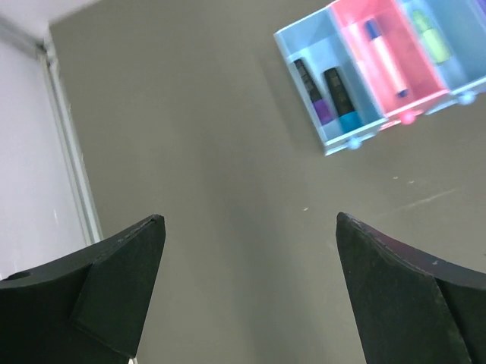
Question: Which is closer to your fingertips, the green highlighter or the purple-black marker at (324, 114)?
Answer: purple-black marker

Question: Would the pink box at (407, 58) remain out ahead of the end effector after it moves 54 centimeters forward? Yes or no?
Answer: No.

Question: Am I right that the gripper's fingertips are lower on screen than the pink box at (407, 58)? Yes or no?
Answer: Yes.

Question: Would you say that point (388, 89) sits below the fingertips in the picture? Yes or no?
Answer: No.

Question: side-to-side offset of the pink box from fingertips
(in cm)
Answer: right 20.0

